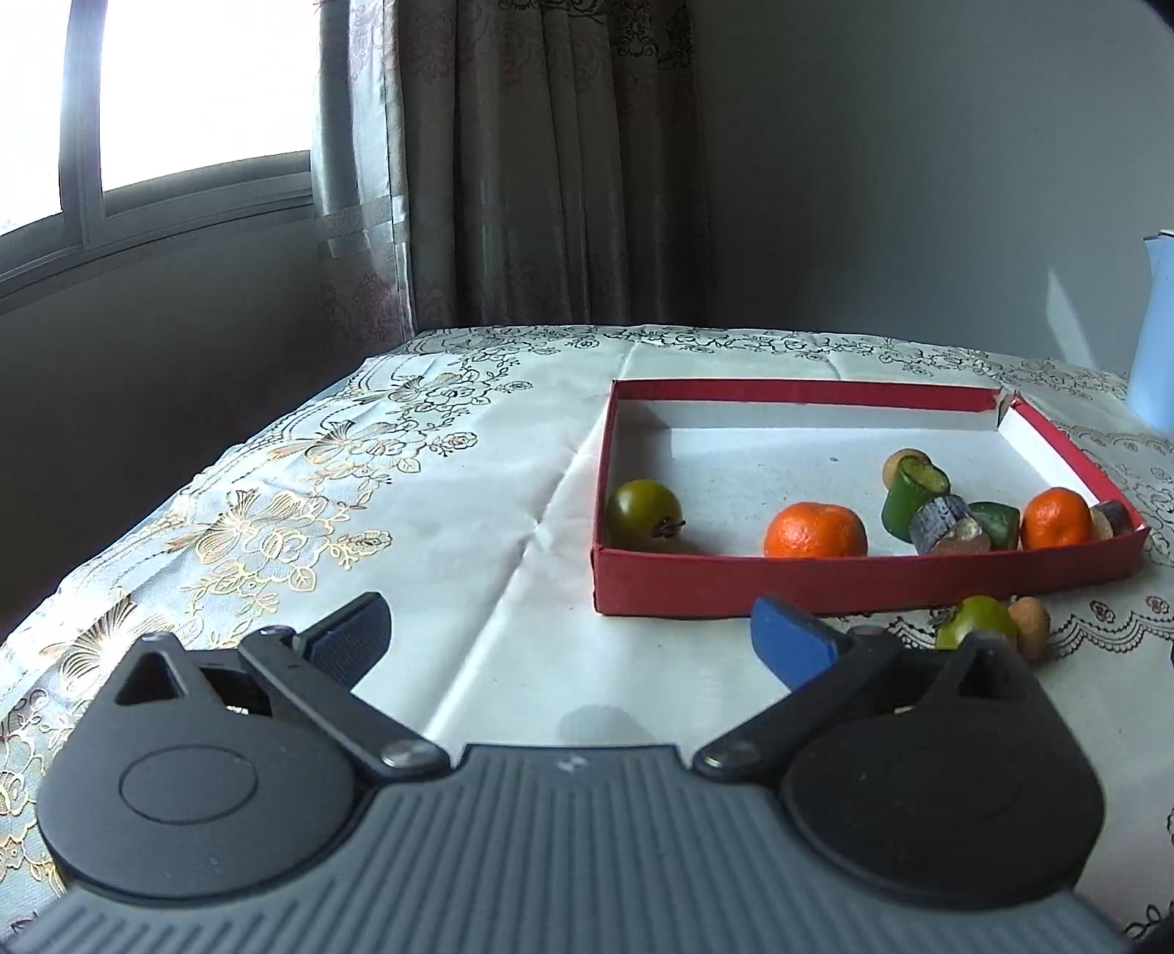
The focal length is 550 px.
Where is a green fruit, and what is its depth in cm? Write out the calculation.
Pixel: (642, 514)
Edge pixels: (605, 515), (682, 515)
Span in the image = 682 - 605 = 77 px
Real span ≈ 3.3 cm
Depth = focal length * real span / span in the image = 550 * 3.3 / 77 = 23.6 cm
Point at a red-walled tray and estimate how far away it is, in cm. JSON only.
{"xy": [743, 448], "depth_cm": 33.1}
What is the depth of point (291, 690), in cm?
7.2
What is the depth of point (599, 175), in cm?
87.5
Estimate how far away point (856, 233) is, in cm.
100.8
